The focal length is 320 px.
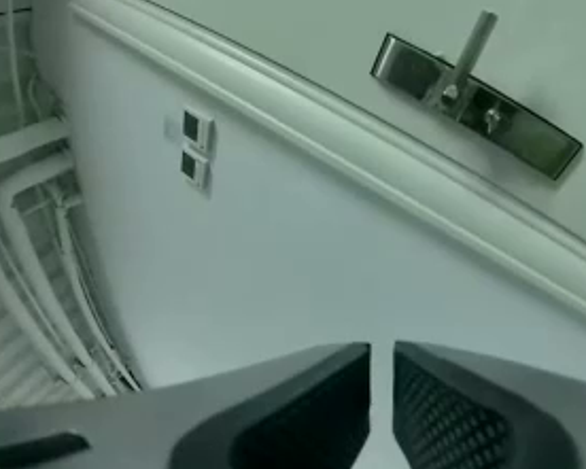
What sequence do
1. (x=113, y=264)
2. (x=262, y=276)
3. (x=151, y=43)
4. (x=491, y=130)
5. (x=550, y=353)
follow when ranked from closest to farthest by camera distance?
1. (x=491, y=130)
2. (x=550, y=353)
3. (x=151, y=43)
4. (x=262, y=276)
5. (x=113, y=264)

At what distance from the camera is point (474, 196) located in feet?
1.42

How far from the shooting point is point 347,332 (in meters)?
0.79

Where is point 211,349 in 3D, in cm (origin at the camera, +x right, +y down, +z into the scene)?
(-34.5, 47.1, 135.0)

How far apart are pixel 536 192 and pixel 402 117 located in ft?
0.77

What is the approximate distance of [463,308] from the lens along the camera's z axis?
0.56 m

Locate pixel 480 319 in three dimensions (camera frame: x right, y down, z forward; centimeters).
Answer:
(35.3, 17.7, 54.8)

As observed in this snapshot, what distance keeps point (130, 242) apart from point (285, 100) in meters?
1.01

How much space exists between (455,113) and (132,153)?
35.64 inches

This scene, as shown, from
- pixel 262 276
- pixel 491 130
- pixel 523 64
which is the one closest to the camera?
pixel 523 64

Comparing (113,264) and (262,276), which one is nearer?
(262,276)

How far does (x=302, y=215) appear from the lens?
0.66 meters

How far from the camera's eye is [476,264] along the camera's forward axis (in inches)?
19.48

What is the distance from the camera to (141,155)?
91.7 cm

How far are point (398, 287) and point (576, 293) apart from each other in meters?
0.33

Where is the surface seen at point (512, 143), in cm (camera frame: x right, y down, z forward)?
(29.7, -12.2, 35.8)

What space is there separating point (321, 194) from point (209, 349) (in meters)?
1.02

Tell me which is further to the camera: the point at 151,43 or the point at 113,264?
the point at 113,264

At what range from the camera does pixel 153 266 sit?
125.1 centimetres

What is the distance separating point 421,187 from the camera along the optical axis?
0.47 metres

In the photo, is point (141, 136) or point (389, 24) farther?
point (141, 136)

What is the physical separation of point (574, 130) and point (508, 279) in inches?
10.98

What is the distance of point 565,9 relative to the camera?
0.770 ft
